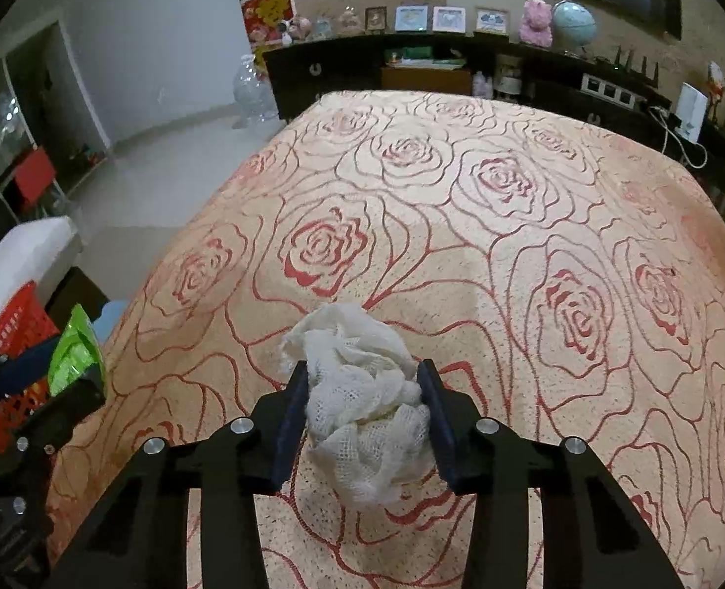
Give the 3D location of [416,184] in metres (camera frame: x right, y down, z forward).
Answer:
(0.044, -0.090, 0.237)

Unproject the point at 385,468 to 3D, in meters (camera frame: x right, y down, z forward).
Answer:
(0.007, 0.052, 0.081)

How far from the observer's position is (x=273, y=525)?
104 mm

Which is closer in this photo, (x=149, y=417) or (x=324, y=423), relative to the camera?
(x=324, y=423)

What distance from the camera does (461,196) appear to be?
22.3 cm

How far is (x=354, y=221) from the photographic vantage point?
0.710 ft

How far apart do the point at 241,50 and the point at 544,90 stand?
1726 millimetres

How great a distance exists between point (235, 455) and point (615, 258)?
254 millimetres

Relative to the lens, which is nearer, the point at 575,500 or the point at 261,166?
the point at 575,500

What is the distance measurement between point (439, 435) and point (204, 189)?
1.337 metres

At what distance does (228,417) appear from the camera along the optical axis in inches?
5.47

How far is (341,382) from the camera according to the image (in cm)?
9.7

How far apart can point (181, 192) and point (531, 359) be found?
57.30 inches

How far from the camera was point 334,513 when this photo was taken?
108 mm

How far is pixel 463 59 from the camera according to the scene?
89.0cm

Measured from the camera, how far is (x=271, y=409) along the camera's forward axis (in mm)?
88

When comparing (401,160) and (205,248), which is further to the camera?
(401,160)

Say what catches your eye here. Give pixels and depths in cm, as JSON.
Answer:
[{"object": "rose-patterned tablecloth", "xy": [467, 228], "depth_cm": 20.1}]
